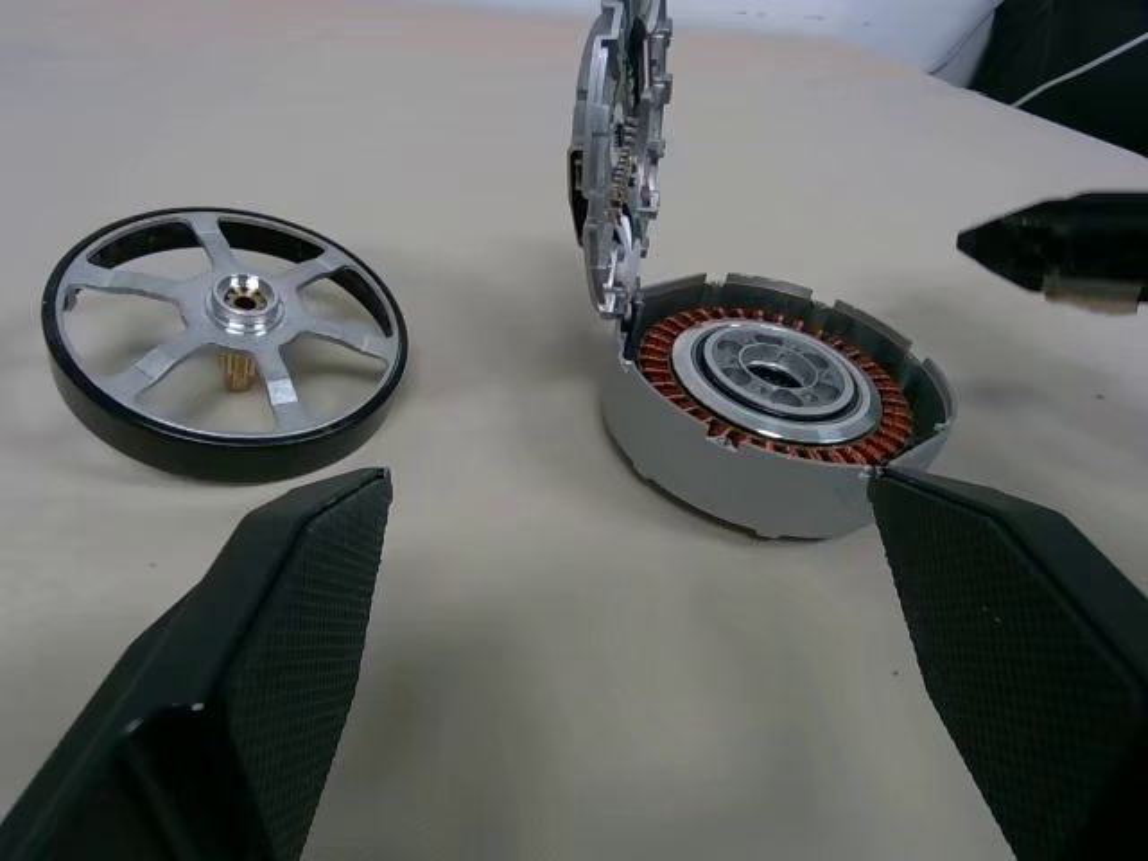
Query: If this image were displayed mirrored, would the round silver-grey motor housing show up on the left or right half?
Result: left
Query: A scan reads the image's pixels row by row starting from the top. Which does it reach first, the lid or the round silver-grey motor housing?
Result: the lid
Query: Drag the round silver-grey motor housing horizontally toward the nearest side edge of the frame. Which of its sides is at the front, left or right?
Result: right
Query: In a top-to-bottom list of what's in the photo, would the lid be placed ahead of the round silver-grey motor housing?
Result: yes
